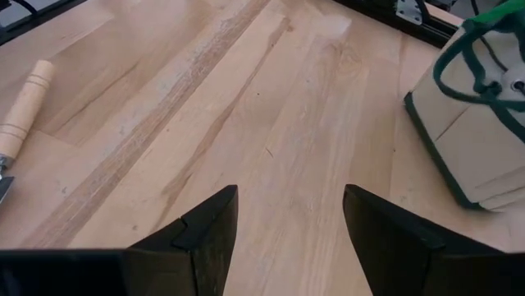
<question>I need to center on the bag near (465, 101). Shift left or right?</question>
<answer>right</answer>
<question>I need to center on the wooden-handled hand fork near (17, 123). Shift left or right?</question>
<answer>left</answer>
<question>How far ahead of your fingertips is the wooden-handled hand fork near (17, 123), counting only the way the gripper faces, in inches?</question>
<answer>~4.2 inches</answer>
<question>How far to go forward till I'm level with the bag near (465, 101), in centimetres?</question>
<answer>~16.9 centimetres</answer>
